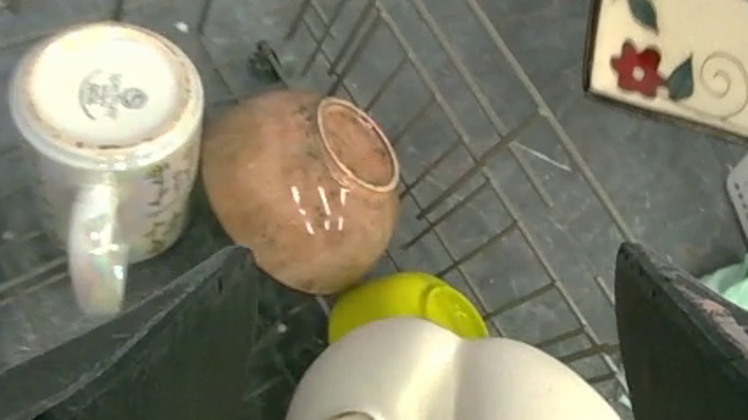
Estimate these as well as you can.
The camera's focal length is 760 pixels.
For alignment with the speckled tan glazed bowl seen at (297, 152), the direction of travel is left.
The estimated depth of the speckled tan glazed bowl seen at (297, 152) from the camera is four hundred fourteen millimetres.
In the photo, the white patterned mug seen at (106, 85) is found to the left of the gripper.
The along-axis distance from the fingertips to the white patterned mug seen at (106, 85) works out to one hundred eighty millimetres.
